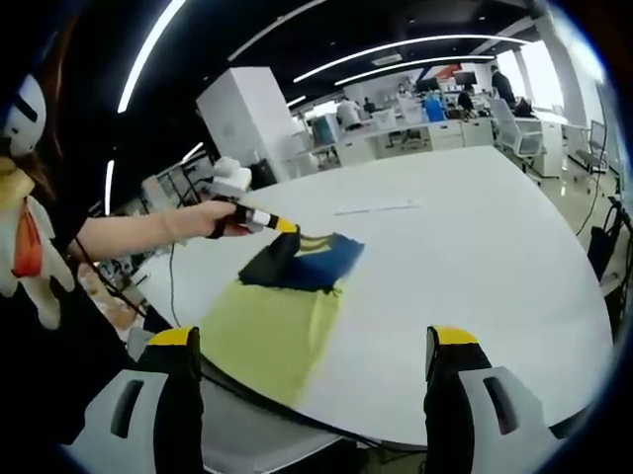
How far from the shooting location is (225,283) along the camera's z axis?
0.604 meters

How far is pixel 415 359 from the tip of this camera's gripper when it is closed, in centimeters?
20.1

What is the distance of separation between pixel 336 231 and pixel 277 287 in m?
0.243

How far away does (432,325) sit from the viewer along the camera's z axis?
10.25 inches

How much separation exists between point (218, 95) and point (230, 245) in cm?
311.9

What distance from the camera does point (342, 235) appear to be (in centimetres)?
57.0

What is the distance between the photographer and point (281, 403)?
0.240 metres

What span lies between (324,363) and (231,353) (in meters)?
0.203

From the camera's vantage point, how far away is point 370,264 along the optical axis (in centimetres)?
43.9

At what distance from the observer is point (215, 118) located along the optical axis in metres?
2.859

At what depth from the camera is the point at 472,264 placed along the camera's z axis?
0.310 metres

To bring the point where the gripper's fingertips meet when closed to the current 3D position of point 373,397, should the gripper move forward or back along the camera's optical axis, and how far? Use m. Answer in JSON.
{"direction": "forward", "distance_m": 0.080}

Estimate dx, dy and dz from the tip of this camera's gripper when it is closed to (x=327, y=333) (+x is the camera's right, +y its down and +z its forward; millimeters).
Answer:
(14, 107, 203)

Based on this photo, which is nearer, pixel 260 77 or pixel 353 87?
pixel 260 77

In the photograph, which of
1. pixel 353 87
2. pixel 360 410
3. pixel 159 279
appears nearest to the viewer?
pixel 360 410

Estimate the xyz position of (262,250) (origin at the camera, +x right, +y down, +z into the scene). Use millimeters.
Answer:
(-169, 42, 690)

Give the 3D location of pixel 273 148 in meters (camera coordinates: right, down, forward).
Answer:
(-0.603, -1.369, 2.968)

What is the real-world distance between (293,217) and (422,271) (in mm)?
573

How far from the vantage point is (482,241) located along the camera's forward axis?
337mm

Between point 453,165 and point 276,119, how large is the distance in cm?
306.8

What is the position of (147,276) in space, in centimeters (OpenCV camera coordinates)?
(-106.6, 25.3, 102.9)

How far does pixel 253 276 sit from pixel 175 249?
1.038 m

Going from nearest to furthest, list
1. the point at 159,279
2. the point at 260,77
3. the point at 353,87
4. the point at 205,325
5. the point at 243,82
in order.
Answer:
the point at 205,325, the point at 159,279, the point at 243,82, the point at 260,77, the point at 353,87

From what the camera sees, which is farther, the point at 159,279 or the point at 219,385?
the point at 159,279

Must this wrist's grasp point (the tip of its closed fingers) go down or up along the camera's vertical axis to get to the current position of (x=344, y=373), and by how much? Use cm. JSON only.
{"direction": "down", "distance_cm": 14.2}

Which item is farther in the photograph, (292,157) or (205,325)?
(292,157)

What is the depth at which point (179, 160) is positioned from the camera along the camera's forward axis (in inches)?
200.17
